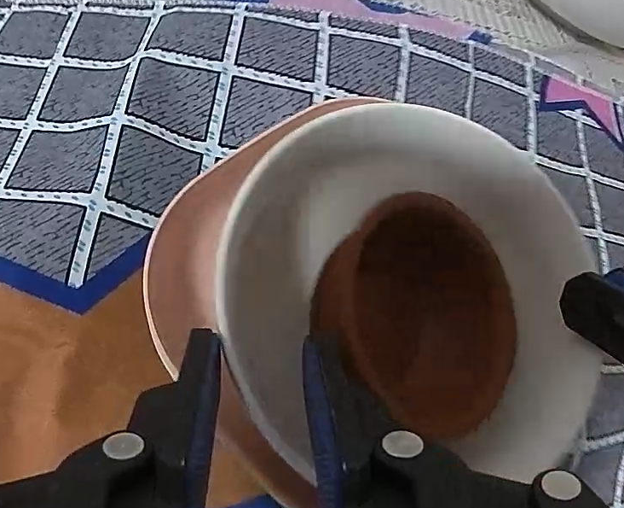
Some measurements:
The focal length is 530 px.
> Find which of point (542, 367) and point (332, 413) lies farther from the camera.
Point (542, 367).
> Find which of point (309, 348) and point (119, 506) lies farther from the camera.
Point (309, 348).
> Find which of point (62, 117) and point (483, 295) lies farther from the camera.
Point (62, 117).
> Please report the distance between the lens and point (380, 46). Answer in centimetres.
24.8 centimeters.
